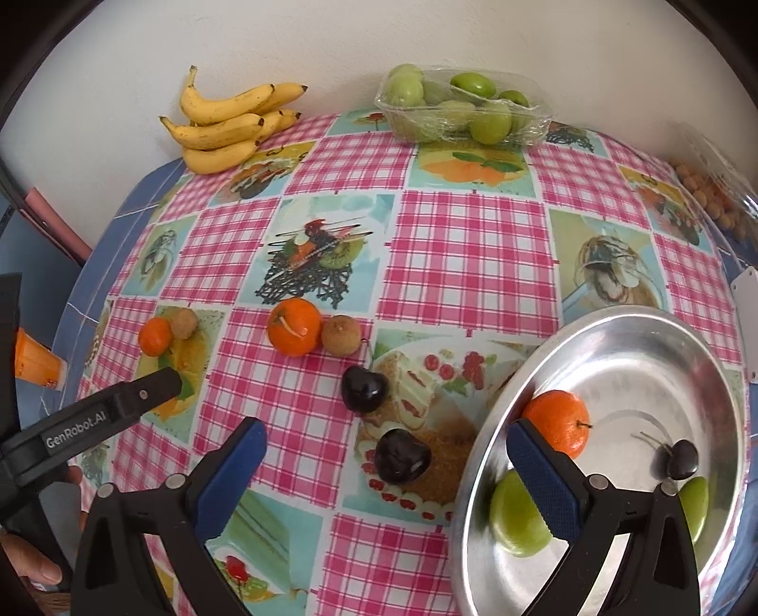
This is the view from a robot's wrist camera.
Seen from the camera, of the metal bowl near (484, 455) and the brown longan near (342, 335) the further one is the brown longan.
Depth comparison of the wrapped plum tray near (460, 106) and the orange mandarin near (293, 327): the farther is the wrapped plum tray.
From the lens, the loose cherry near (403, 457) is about 14 cm away.
